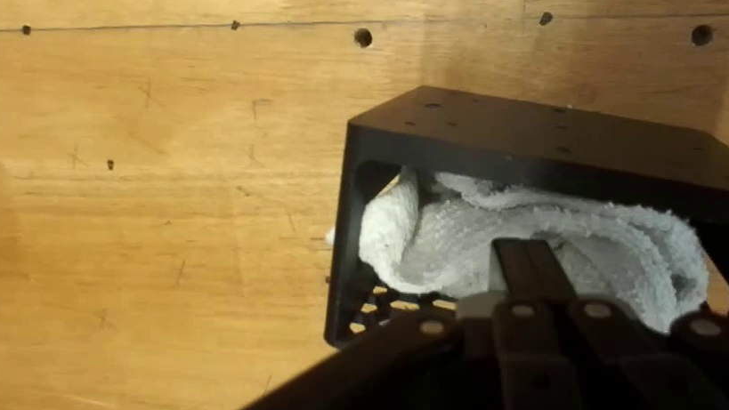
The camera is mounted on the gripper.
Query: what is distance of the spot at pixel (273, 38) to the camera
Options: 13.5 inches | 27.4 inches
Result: 13.5 inches
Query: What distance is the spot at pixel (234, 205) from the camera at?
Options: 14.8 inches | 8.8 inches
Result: 14.8 inches
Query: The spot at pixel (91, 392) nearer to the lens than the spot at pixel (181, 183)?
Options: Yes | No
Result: No
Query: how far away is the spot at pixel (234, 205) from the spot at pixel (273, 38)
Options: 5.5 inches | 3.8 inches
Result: 3.8 inches
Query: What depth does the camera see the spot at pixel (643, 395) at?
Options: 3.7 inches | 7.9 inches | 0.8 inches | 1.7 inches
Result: 3.7 inches
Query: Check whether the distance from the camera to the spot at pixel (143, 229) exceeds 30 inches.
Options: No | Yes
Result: No
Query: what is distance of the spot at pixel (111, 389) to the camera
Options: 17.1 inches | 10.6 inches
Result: 17.1 inches
